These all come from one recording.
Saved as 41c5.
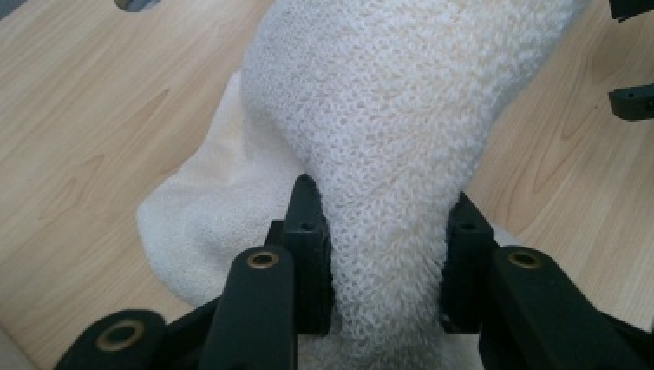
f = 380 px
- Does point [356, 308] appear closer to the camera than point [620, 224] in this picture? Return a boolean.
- True
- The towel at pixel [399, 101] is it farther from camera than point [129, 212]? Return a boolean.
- False
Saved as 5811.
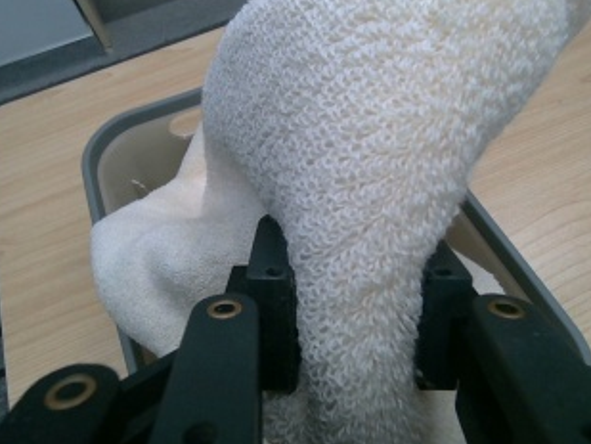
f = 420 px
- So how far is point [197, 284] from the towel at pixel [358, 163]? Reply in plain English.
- Roughly 0.069 meters.
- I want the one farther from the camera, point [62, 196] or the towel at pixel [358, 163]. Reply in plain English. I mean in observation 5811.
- That would be point [62, 196].
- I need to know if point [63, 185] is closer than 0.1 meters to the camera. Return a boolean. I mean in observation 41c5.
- False
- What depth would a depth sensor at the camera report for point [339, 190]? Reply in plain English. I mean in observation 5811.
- About 0.080 meters from the camera.
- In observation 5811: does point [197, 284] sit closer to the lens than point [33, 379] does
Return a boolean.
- True
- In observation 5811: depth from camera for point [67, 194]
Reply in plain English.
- 0.357 meters, roughly.
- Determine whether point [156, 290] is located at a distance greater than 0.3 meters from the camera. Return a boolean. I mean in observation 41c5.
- False
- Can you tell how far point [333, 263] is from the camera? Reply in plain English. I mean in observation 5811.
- It's 0.079 meters away.
